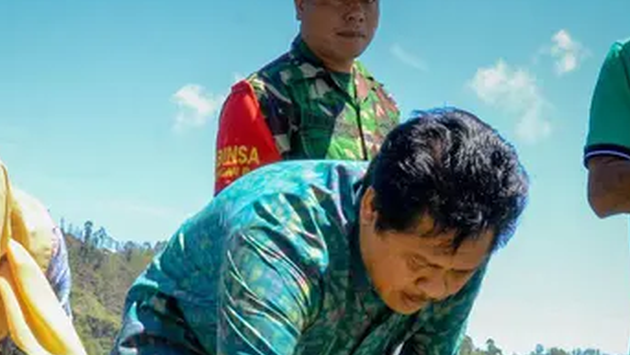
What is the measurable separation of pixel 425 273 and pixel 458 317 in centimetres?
39

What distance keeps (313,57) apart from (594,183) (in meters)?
1.01

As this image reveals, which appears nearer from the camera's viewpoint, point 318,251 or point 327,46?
point 318,251

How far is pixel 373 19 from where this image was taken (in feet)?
12.6

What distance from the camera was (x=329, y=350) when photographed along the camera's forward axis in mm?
2478

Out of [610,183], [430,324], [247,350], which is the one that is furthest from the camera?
[610,183]

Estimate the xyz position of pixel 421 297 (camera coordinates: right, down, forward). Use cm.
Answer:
(21, 23, 227)

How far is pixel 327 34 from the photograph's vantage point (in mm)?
3730

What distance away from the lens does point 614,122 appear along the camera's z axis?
3.26 metres

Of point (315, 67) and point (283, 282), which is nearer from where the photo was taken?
point (283, 282)

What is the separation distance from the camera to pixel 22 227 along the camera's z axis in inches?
106

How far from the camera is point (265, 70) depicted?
3.68 metres

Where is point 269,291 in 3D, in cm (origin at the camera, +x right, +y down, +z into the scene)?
(-9, 21, 219)

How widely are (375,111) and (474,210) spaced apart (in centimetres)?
176

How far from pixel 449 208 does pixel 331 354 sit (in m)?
0.56

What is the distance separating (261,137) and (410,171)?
4.60 feet

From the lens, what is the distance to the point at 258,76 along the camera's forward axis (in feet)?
11.9

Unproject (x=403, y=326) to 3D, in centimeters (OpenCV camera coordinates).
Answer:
(19, 33, 255)

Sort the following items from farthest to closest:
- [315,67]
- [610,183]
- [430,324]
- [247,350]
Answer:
[315,67] → [610,183] → [430,324] → [247,350]

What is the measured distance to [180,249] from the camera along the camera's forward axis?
2682mm

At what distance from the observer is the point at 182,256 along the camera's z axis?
266 centimetres

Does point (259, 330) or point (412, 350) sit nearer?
point (259, 330)

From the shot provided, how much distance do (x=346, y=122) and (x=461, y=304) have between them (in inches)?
49.8
